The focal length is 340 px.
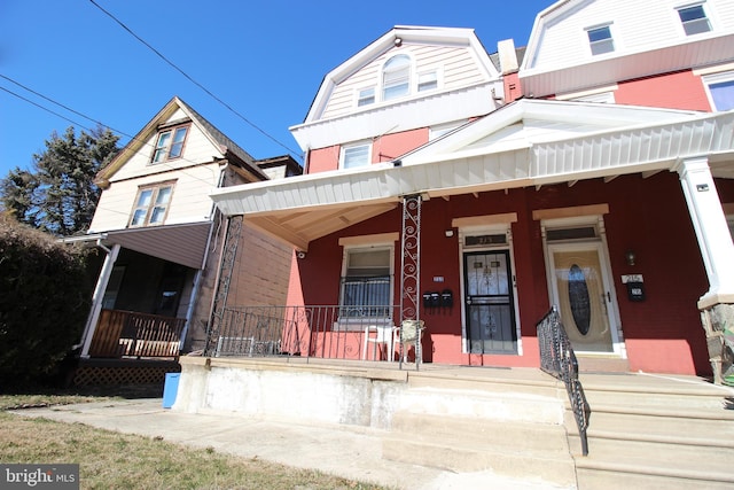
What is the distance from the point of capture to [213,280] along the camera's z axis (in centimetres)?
1116

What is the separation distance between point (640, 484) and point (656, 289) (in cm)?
419

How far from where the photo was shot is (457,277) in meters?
6.67

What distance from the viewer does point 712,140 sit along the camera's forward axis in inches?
166

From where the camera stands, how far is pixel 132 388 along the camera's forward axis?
329 inches

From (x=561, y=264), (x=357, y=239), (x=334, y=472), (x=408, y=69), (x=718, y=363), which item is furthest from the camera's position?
(x=408, y=69)

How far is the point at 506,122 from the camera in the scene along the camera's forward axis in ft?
16.9

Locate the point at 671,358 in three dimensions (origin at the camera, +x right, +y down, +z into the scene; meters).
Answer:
(4.65, 1.73, 5.23)

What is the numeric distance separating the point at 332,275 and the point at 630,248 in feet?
18.6

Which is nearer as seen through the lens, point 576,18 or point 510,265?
point 510,265

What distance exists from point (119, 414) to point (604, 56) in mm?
10936

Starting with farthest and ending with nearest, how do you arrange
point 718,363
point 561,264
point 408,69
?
point 408,69
point 561,264
point 718,363

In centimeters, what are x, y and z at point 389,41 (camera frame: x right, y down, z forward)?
(65, -589, 995)

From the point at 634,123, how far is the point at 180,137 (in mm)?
14588

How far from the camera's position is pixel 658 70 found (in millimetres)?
6992

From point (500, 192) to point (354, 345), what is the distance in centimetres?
425

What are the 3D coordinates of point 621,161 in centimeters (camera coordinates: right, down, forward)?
(340, -112, 459)

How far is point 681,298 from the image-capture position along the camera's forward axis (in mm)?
5391

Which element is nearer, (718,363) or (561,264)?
(718,363)

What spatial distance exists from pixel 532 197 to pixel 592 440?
470cm

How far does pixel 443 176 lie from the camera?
5.15 metres

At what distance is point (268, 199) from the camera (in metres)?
6.11
